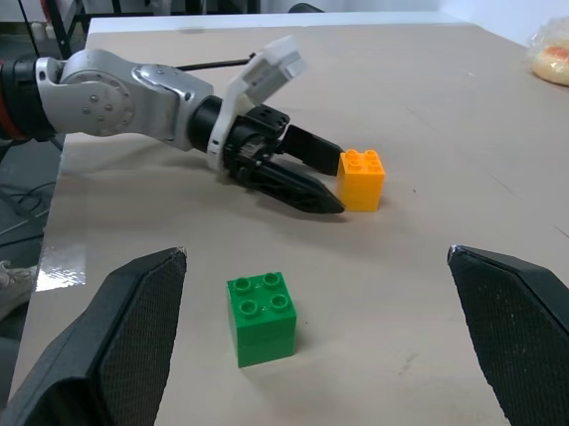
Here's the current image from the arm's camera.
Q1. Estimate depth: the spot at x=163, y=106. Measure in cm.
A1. Close to 31.0 cm.

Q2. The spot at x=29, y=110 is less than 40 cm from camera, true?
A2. yes

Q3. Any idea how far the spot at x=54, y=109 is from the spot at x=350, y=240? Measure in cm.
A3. My estimate is 24.2 cm.

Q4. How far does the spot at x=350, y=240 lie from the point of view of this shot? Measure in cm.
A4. It's 28.7 cm away.

